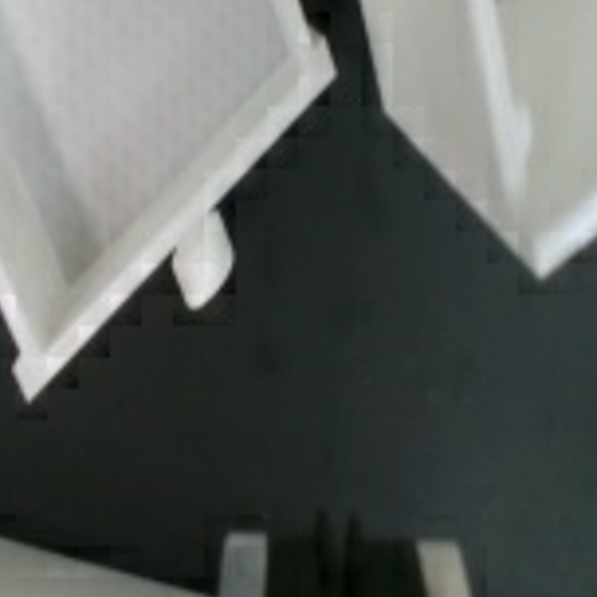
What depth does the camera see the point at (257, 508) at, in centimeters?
26 centimeters
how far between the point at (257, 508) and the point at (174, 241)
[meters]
0.09 meters
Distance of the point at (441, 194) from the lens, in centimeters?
24 centimeters
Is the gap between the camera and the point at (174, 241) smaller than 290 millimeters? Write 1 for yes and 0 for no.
1
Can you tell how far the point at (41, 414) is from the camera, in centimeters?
24 centimeters
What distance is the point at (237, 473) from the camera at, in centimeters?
25 centimeters
